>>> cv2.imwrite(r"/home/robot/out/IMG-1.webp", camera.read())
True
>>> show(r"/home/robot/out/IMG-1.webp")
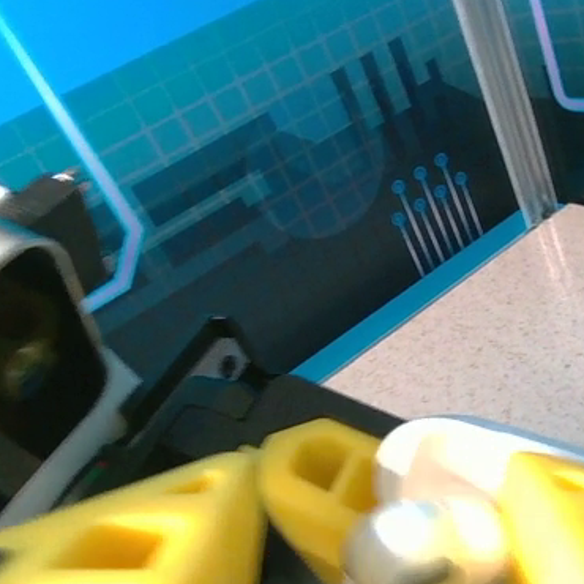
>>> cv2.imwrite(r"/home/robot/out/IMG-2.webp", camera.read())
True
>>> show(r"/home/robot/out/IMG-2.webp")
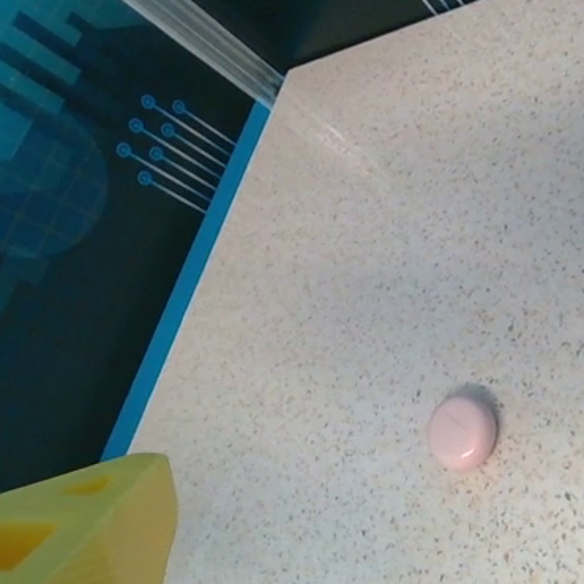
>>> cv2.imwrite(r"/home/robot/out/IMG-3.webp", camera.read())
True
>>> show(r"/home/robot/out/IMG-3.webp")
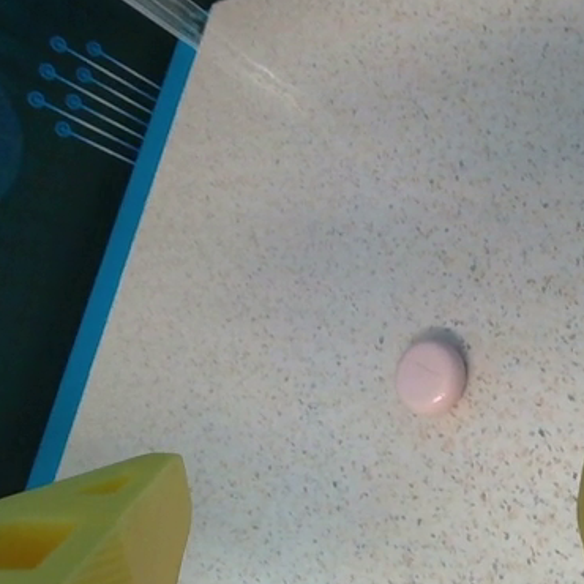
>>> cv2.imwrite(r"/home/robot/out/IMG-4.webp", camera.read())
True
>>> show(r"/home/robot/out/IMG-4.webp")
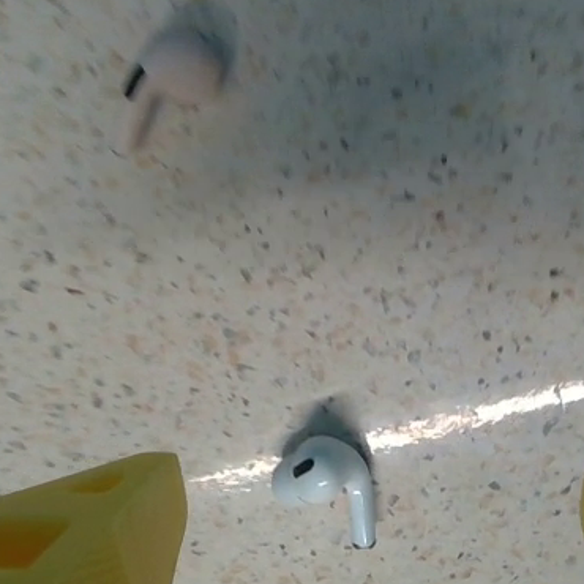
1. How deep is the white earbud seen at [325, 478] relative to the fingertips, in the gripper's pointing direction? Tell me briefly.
It's 0.037 meters.
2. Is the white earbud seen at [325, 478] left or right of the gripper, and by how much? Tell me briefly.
Best guess: 0.012 meters to the left.
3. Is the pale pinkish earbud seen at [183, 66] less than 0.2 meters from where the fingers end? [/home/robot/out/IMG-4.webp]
Yes.
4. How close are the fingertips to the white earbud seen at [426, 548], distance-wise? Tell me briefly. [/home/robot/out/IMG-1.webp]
0.017 meters from the fingertips.
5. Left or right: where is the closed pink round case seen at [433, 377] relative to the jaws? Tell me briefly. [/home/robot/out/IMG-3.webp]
Right, no doubt.
